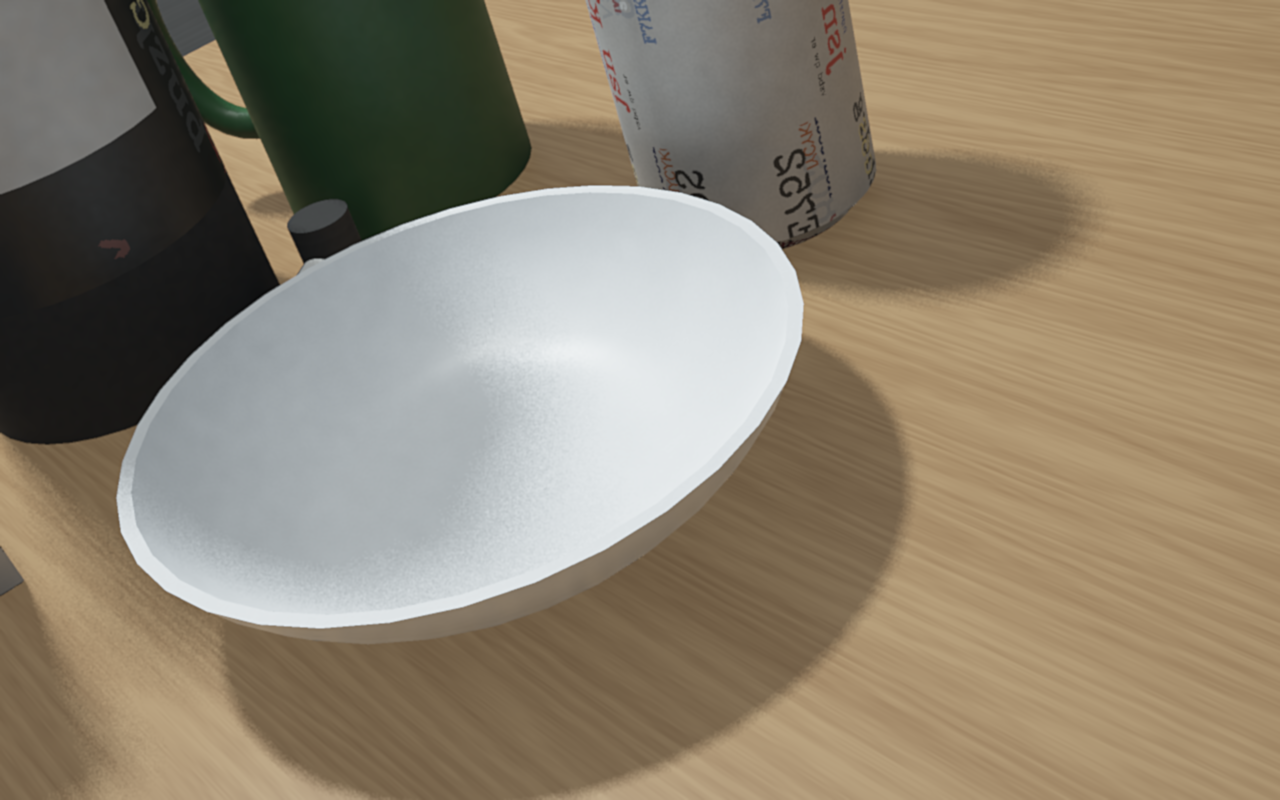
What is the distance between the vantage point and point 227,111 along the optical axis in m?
0.451

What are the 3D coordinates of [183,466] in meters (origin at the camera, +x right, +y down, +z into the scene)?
(-0.098, 0.014, 0.305)

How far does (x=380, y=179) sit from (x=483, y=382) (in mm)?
98

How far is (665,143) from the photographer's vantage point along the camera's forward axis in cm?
34.5

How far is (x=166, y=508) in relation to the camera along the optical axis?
0.291 metres

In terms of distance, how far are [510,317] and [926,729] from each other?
0.157 m

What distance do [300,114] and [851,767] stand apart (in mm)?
255

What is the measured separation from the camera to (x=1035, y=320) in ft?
1.024

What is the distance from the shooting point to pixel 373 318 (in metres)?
0.346

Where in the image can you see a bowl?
[464,415]

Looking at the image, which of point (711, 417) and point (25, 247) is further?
point (25, 247)

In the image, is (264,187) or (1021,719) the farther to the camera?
(264,187)

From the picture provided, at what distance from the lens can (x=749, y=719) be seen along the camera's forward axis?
243 millimetres

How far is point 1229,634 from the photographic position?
9.13 inches

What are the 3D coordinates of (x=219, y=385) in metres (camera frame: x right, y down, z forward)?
(-0.096, -0.003, 0.324)

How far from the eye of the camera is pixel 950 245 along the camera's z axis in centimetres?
34.4

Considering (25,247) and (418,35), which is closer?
(25,247)

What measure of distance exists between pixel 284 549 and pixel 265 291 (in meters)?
0.118
